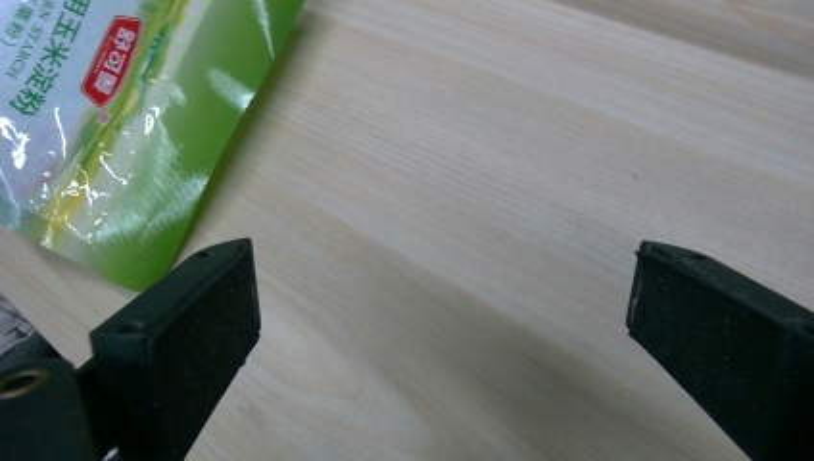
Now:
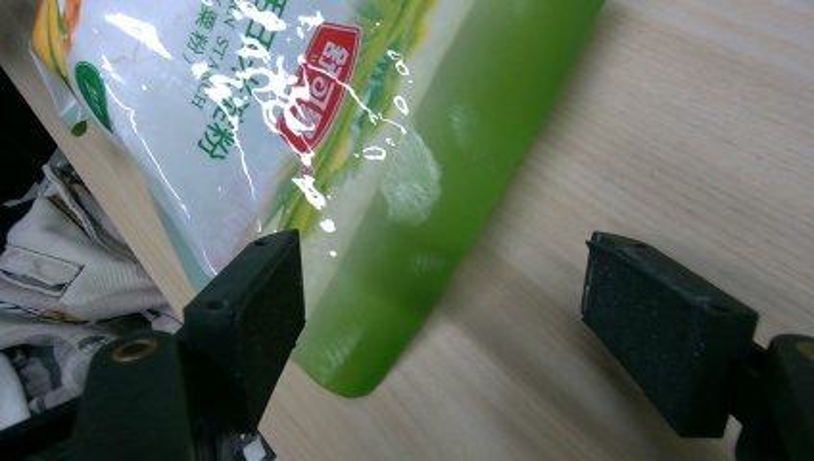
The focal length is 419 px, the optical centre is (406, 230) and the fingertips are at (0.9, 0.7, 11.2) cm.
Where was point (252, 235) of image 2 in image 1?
[58, 171]
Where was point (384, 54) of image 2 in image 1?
[159, 33]
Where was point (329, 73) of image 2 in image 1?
[121, 48]
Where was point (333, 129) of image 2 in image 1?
[124, 86]
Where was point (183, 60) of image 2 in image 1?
[1, 43]
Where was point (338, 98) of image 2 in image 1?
[128, 64]
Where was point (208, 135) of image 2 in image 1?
[20, 97]
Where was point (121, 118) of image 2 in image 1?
out of view
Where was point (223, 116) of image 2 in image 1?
[35, 83]
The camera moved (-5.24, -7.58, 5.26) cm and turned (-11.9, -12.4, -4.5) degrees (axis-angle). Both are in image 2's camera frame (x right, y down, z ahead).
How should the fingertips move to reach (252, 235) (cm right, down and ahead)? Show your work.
In image 1: (58, 171)
Lens distortion: small
With the camera's turn undone = (58, 171) rotated by (11.9, 12.4, 4.5) degrees = (184, 71)
Parallax in y = 71 - 235 = -164 px
Pixels from centre = 71 - 230 = -159 px
Depth = (focal length × move down - pixels from centre × move ahead) / parallax = (419 × (-7.58) - (-159) × 5.26) / (-164) = (-3176.02 - (-836.34)) / (-164) = -2339.68 / (-164) = 14.3 cm
Right of the camera = (x - centre x) × depth / focal length = (252 - 406) × 14.3 / 419 = -5.3 cm
Down from the camera = (y - centre y) × depth / focal length = (235 - 230) × 14.3 / 419 = 0.2 cm
From the fingertips = (right, down, depth) - fingertips = (-5.3, 0.2, 14.3) - (0.9, 0.7, 11.2) = (-6.2, -0.5, 3.1) cm
Would the fingertips close on that exact spot? no
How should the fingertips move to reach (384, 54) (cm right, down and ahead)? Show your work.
In image 1: (159, 33)
Lens distortion: small
With the camera's turn undone = (159, 33) rotated by (11.9, 12.4, 4.5) degrees = (266, -76)
Parallax in y = -76 - 54 = -130 px
Pixels from centre = -76 - 230 = -306 px
Depth = (focal length × move down - pixels from centre × move ahead) / parallax = (419 × (-7.58) - (-306) × 5.26) / (-130) = (-3176.02 - (-1609.56)) / (-130) = -1566.46 / (-130) = 12.0 cm
Right of the camera = (x - centre x) × depth / focal length = (384 - 406) × 12.0 / 419 = -0.6 cm
Down from the camera = (y - centre y) × depth / focal length = (54 - 230) × 12.0 / 419 = -5.0 cm
From the fingertips = (right, down, depth) - fingertips = (-0.6, -5.0, 12.0) - (0.9, 0.7, 11.2) = (-1.5, -5.7, 0.8) cm
Would the fingertips close on that exact spot? no
